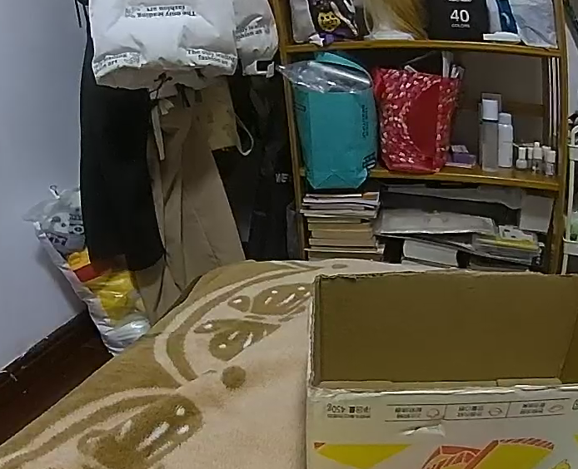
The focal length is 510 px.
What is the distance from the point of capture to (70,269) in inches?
47.09

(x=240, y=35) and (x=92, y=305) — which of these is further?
(x=92, y=305)

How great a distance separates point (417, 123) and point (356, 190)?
0.769 feet

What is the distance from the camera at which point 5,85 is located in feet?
3.674

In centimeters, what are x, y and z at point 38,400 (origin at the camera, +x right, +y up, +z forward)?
(-67.0, -43.3, 121.1)

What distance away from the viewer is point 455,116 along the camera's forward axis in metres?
1.238

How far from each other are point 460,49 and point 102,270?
1.034m

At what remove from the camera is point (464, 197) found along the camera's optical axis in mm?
1286

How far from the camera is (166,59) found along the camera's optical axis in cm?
92.3

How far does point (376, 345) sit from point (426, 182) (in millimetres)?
933

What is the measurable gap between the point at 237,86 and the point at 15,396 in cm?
102.5

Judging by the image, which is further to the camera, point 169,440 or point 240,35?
point 240,35

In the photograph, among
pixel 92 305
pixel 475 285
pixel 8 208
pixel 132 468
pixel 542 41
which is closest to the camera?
pixel 132 468

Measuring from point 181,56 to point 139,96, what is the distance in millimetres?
253

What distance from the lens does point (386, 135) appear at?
1242mm

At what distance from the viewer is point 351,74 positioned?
3.908 feet

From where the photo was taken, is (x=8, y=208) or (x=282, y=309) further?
(x=8, y=208)

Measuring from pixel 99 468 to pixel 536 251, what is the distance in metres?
1.184

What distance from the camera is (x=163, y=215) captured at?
49.94 inches

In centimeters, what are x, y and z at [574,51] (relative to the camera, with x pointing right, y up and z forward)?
(82.4, 55.7, 124.9)

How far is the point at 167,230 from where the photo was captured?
128.1 cm

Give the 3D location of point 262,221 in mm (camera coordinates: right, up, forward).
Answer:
(-71, 35, 1408)

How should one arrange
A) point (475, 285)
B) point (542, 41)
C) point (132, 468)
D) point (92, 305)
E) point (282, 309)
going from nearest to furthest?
point (132, 468) → point (475, 285) → point (282, 309) → point (542, 41) → point (92, 305)
